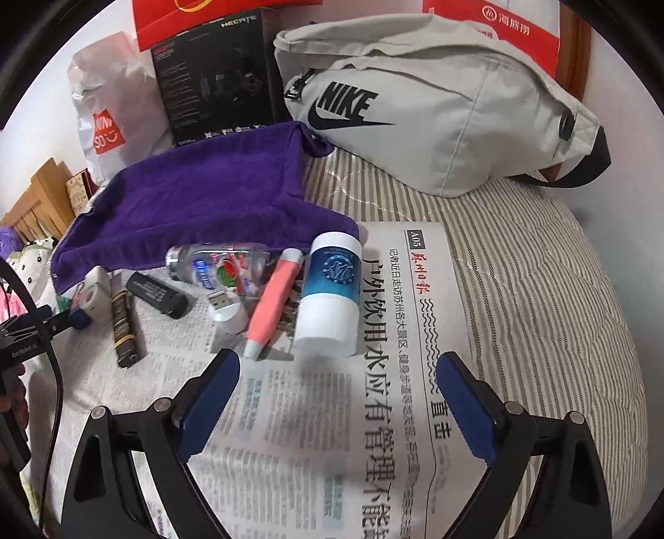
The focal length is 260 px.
Input: please estimate depth for the surface at <385, 163>
Reply in plain English.
Output: From the lens, the surface at <385, 163> is about 10.3 inches away.
Input: What's the additional depth of the surface at <423, 295> compared with the surface at <253, 400>? Reply in plain English.
Output: The depth of the surface at <423, 295> exceeds that of the surface at <253, 400> by 1.4 inches.
Input: Which of the two, the surface at <123, 329> or the surface at <162, 137>, is further from the camera? Reply in plain English.
Output: Depth comparison of the surface at <123, 329> and the surface at <162, 137>: the farther is the surface at <162, 137>.
